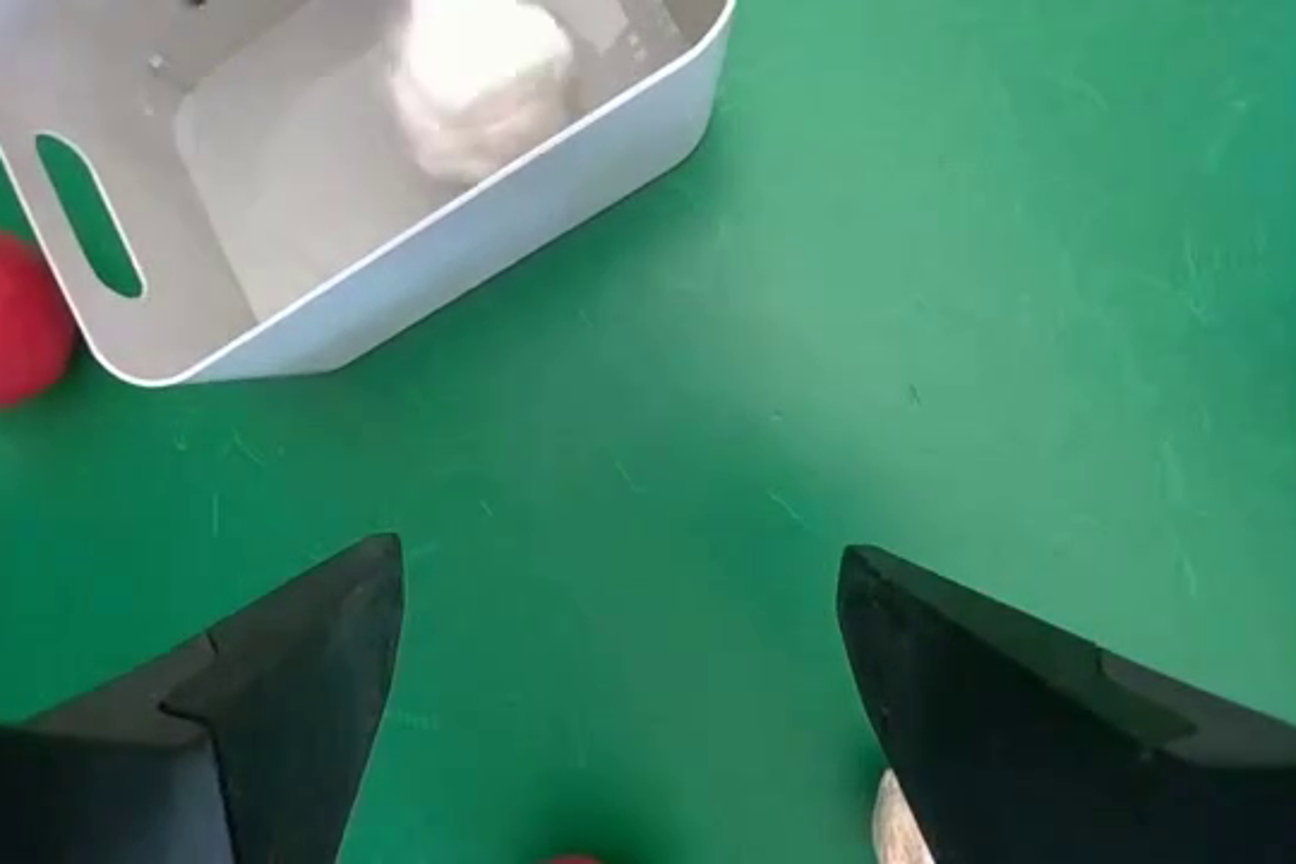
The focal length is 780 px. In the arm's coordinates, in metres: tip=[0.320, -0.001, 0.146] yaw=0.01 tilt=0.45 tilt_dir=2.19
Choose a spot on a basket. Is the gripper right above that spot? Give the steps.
Basket: pixel (471, 241)
Going straight down, the gripper lands at: (715, 499)
Gap right in the image ≈ -0.062 m
Gap up in the image ≈ 0.075 m
Image right, in the arm's axes = (cos(yaw), sin(yaw)) = (cos(0.01), sin(0.01)) = (1.000, 0.010)
Image up, in the arm's axes = (-sin(yaw), cos(yaw)) = (-0.010, 1.000)
Move = gap right × image right + gap up × image up = -0.062 × (1.000, 0.010) + 0.075 × (-0.010, 1.000) = (-0.063, 0.074) m
Target = tip + move = (0.320, -0.001) + (-0.063, 0.074) = (0.257, 0.073) m
Length of the move = √((-0.063)² + 0.074²) = 0.097 m
Lined up (within 0.02 m)? 0.097 ≥ 0.02, so no
